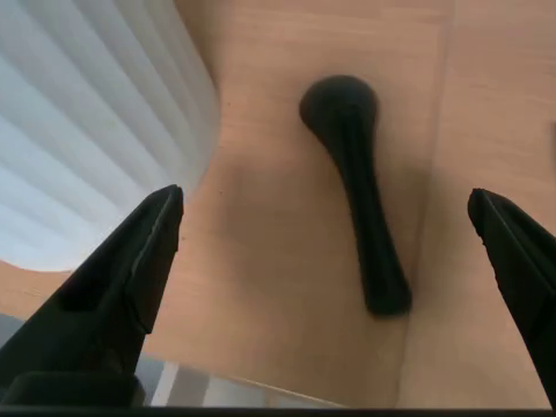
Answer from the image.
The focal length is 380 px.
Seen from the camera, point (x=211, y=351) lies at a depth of 18.7 centimeters.
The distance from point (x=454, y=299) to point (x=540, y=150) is 10.9 centimeters.
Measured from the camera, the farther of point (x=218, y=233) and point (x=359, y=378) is point (x=218, y=233).
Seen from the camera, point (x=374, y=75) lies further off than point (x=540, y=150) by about 4.3 centimeters.
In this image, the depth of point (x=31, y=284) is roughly 22.3 centimeters.
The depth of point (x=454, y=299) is 18.1 centimeters.
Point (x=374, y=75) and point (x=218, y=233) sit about 15.1 centimeters from each other.
